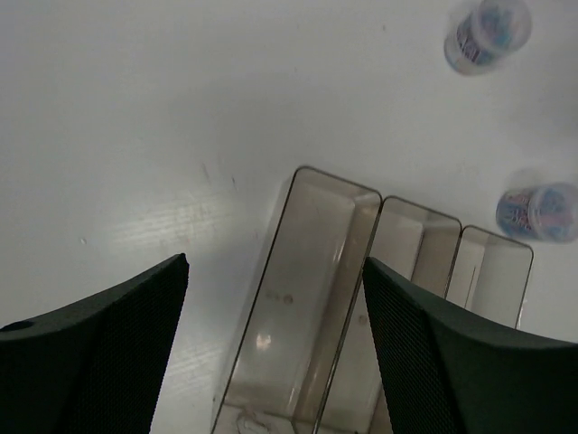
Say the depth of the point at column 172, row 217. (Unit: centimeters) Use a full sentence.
The depth of the point at column 172, row 217 is 31.9 cm.

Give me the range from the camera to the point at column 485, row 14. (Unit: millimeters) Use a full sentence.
The point at column 485, row 14 sits 331 mm from the camera.

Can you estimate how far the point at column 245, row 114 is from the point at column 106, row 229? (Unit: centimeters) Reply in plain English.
Straight-line distance, the point at column 106, row 229 to the point at column 245, row 114: 16.2 cm.

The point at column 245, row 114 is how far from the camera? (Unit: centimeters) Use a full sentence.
Measured from the camera, the point at column 245, row 114 is 33.2 cm away.

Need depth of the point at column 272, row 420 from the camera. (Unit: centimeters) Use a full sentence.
Seen from the camera, the point at column 272, row 420 lies at a depth of 32.1 cm.

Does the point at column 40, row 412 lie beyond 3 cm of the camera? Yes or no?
Yes.

